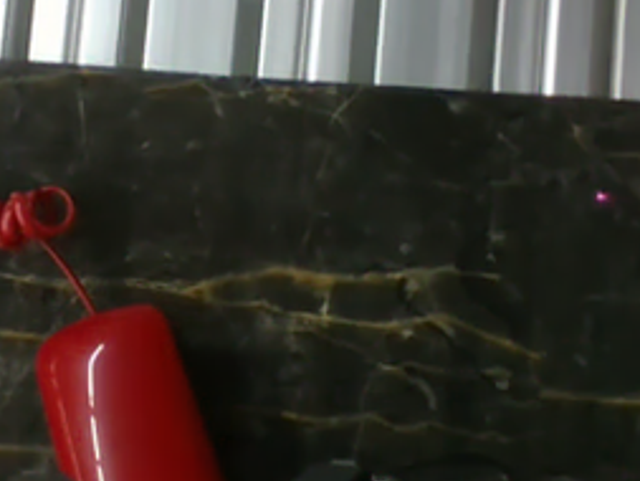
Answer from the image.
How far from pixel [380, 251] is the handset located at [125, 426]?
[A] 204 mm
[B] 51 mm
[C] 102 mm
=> C
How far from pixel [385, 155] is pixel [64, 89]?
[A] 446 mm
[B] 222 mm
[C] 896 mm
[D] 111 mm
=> D
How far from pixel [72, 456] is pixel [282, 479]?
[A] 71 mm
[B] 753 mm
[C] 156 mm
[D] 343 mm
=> A
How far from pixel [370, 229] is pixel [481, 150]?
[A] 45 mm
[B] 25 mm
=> A
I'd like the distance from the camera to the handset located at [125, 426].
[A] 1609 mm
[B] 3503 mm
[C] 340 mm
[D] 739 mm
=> C
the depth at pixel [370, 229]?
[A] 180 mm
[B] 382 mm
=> B
